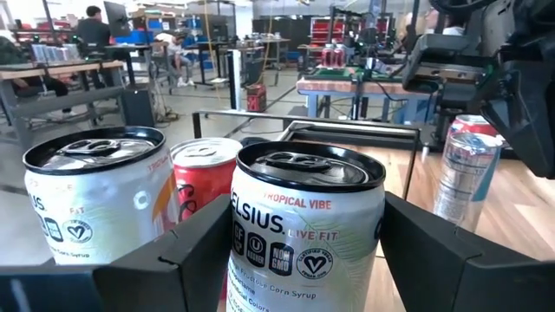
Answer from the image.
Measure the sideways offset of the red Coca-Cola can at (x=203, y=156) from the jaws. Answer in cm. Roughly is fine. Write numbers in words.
left six centimetres
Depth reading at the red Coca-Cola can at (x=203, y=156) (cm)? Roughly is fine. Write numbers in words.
twenty centimetres
